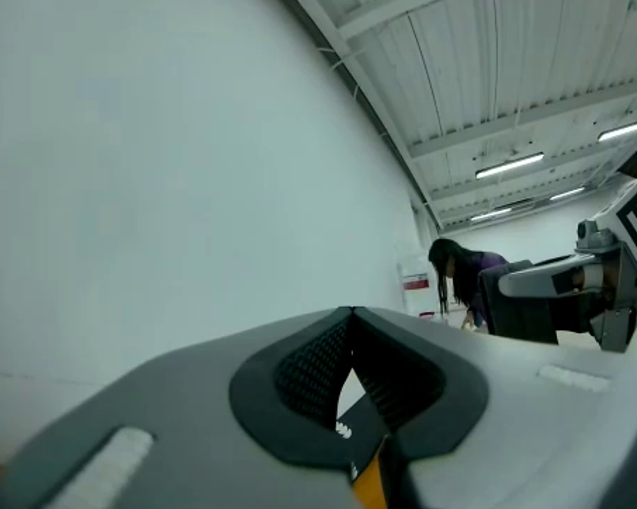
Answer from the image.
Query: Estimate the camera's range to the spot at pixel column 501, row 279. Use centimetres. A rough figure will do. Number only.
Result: 17
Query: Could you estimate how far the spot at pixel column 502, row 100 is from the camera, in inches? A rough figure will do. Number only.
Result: 54
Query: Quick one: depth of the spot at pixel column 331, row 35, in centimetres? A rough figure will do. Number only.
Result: 91
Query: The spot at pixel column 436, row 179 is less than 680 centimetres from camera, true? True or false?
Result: True
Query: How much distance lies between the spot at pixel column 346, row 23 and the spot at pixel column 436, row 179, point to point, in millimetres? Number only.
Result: 2903
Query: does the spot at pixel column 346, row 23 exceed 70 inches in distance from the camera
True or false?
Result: False
